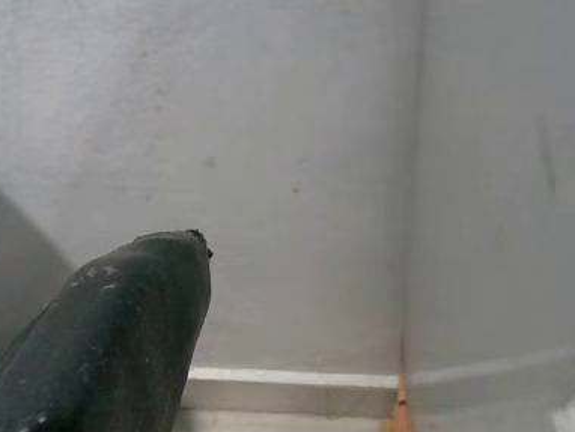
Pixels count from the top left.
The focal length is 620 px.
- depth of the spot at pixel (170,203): 71.7 centimetres.
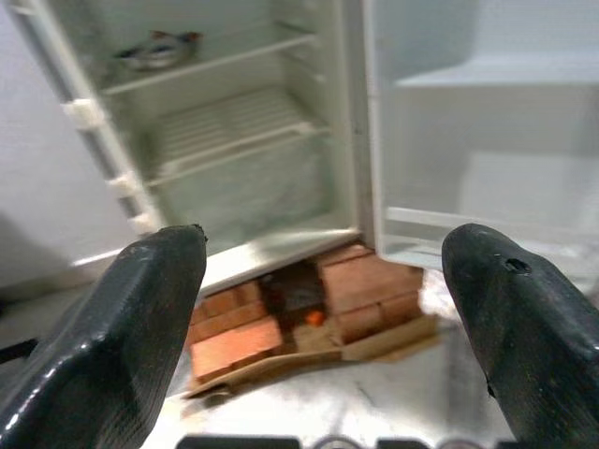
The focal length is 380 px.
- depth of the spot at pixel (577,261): 57.2 centimetres.
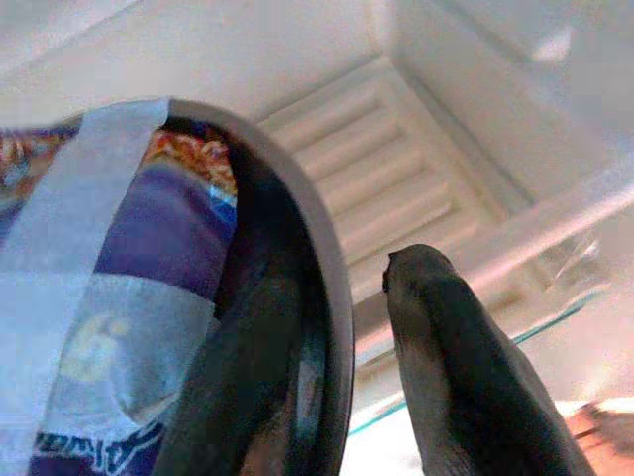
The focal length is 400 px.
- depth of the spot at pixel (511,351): 6.2 centimetres.
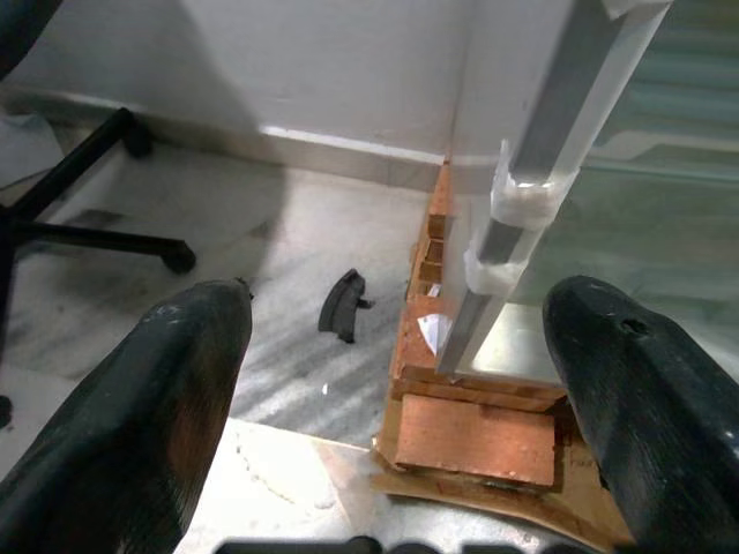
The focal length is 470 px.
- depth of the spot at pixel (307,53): 71.1 centimetres.
